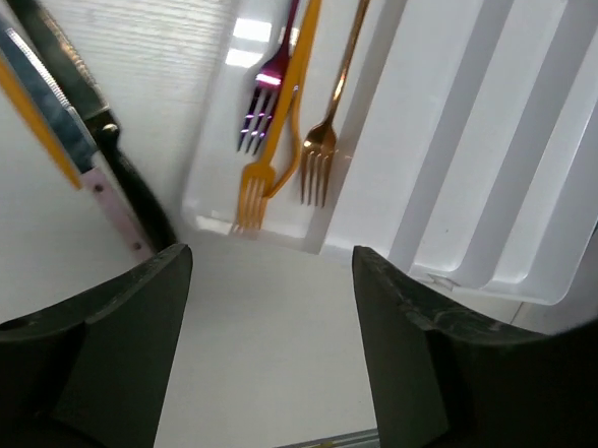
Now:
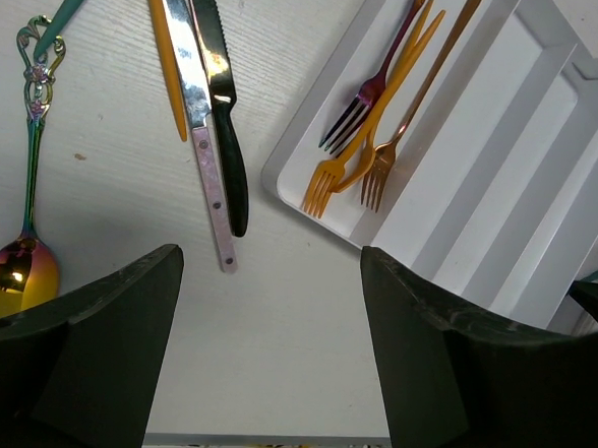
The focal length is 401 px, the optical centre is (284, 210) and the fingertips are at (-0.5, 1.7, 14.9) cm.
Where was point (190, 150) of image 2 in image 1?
[89, 197]
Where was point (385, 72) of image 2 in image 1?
[288, 42]
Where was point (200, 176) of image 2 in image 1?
[108, 222]
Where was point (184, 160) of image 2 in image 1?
[85, 208]
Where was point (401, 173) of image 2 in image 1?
[343, 155]
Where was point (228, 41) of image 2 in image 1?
[90, 65]
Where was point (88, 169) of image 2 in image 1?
out of view
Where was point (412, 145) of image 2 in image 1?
[352, 116]
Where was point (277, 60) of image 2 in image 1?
[156, 68]
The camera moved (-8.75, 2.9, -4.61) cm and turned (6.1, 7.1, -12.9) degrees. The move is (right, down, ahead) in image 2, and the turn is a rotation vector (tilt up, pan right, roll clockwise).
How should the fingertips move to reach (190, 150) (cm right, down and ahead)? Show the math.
Same point in image 1: (89, 197)
Lens distortion: small
Corrected for the turn = (89, 197) rotated by (-6.1, -7.1, 12.9) degrees = (28, 188)
Shift in x = 28 - 190 = -162 px
Pixels from centre = 28 - 284 = -256 px
Depth = (focal length * move right - pixels from centre * move ahead) / shift = (401 * (-8.75) - (-256) * (-4.61)) / (-162) = (-3508.75 - 1180.16) / (-162) = -4688.91 / (-162) = 28.9 cm
Right of the camera = (x - centre x) * depth / focal length = (190 - 284) * 28.9 / 401 = -6.8 cm
Down from the camera = (y - centre y) * depth / focal length = (150 - 210) * 28.9 / 401 = -4.3 cm
From the fingertips = (right, down, depth) - fingertips = (-6.8, -4.3, 28.9) - (-0.5, 1.7, 14.9) = (-6.3, -6.0, 14.0) cm
If I closed now, would that point be between the fingertips? no
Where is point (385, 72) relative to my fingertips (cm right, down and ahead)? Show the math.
Same point in image 1: (288, 42)
Lens distortion: small
Corrected for the turn = (288, 42) rotated by (-6.1, -7.1, 12.9) degrees = (271, 89)
Shift in x = 271 - 385 = -114 px
Pixels from centre = 271 - 284 = -13 px
Depth = (focal length * move right - pixels from centre * move ahead) / shift = (401 * (-8.75) - (-13) * (-4.61)) / (-114) = (-3508.75 - 59.93) / (-114) = -3568.68 / (-114) = 31.3 cm
Right of the camera = (x - centre x) * depth / focal length = (385 - 284) * 31.3 / 401 = 7.9 cm
Down from the camera = (y - centre y) * depth / focal length = (72 - 210) * 31.3 / 401 = -10.8 cm
From the fingertips = (right, down, depth) - fingertips = (7.9, -10.8, 31.3) - (-0.5, 1.7, 14.9) = (8.4, -12.5, 16.4) cm
If I closed now, would that point be between the fingertips? no
